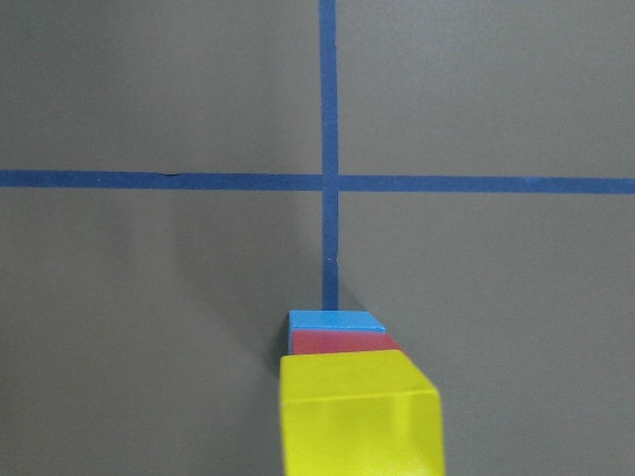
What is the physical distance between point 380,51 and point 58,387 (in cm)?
28.2

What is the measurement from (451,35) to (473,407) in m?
0.23

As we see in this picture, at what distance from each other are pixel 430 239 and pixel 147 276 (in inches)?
6.87

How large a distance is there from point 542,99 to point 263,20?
0.587ft

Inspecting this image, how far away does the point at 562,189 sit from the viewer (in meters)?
0.30

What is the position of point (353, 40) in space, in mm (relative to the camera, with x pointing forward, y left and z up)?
(285, -22, 120)

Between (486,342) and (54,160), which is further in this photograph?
(486,342)

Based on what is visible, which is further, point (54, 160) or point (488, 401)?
point (488, 401)

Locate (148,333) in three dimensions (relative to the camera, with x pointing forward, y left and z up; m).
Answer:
(0.283, 0.102, -0.058)

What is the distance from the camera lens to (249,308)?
0.941ft

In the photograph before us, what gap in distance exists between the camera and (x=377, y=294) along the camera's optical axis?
0.29 m

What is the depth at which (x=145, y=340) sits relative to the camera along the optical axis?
0.28 metres

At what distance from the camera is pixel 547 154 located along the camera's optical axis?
295 millimetres

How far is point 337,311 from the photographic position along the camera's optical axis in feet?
0.95

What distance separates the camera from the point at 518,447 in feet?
0.99

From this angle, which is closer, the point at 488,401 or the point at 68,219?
the point at 68,219

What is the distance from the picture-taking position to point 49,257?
278 millimetres

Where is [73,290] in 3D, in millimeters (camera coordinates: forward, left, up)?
(280, 146, -32)

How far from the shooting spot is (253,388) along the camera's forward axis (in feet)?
0.95

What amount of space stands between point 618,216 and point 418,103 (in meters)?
0.15

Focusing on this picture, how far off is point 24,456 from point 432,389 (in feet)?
0.87
